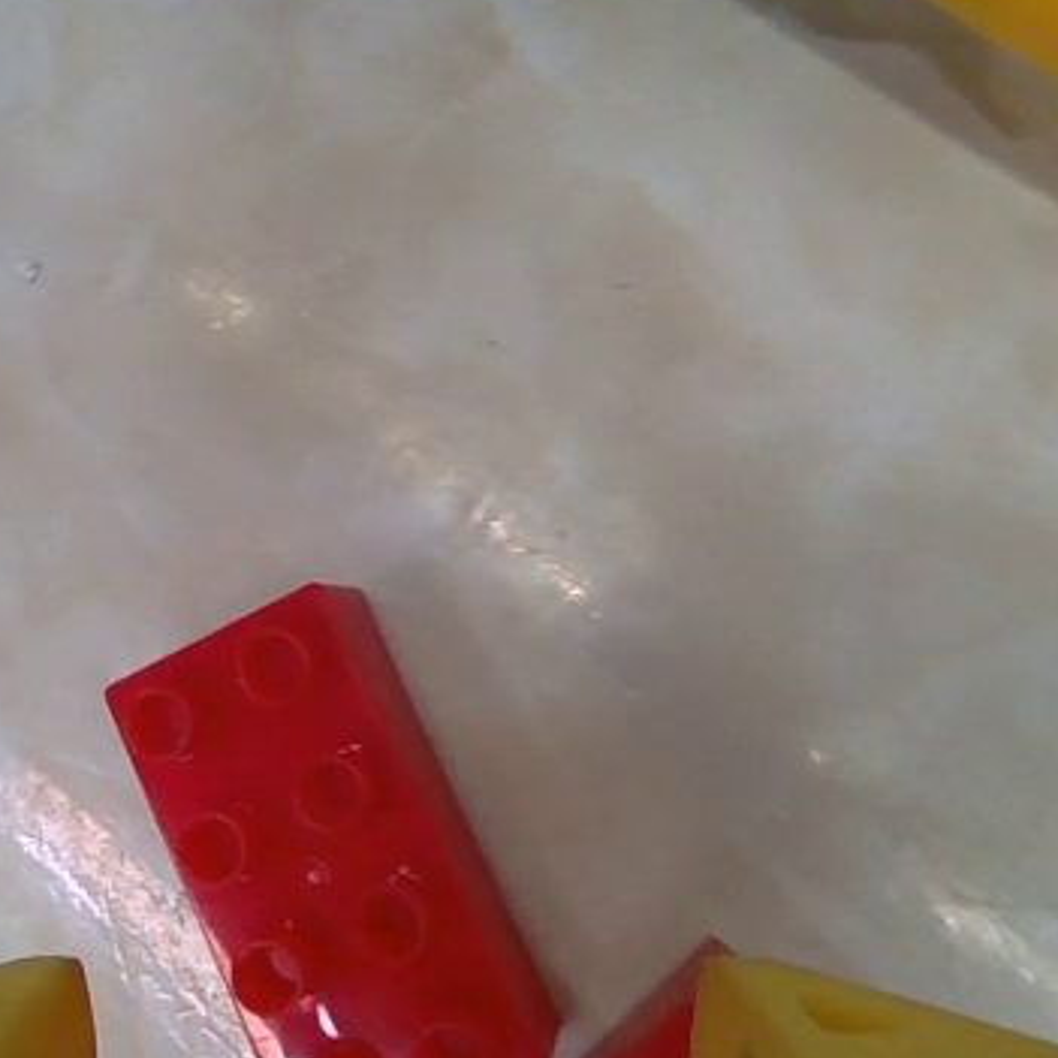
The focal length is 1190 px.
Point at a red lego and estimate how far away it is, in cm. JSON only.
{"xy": [390, 993], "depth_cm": 13.6}
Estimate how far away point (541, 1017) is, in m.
0.141
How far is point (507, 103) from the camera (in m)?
0.159
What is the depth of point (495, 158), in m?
0.159
